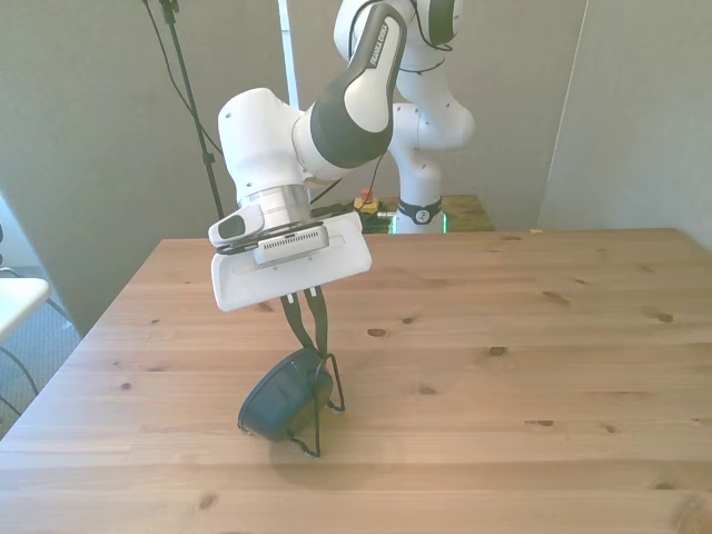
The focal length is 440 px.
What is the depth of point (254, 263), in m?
0.531
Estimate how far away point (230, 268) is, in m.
0.523
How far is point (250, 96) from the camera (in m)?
0.523
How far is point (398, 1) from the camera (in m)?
0.645
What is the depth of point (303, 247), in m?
0.546
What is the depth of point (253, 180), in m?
0.517
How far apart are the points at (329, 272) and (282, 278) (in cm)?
6.0
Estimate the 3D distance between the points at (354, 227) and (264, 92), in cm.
19.7
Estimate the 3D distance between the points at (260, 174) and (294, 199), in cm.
4.9
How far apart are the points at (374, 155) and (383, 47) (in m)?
0.149
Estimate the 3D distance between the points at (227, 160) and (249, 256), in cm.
12.0
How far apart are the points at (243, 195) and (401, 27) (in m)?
0.313
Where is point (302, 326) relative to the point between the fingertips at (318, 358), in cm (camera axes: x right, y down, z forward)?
-2.0, -4.3, -1.3
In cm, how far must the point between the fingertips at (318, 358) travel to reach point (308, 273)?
11.1
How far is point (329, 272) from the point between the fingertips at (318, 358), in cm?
11.2
